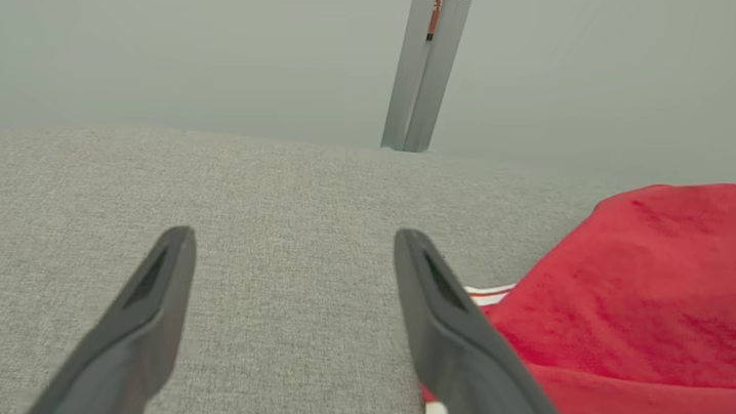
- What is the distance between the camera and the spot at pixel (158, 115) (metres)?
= 0.712
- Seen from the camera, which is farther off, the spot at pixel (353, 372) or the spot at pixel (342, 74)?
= spot at pixel (342, 74)
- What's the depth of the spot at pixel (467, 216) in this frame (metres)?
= 0.375
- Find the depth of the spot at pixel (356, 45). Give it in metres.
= 0.712
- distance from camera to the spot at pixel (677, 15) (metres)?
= 0.764
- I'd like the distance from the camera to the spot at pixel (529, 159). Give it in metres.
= 0.851
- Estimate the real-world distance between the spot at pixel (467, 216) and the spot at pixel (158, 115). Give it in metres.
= 0.530
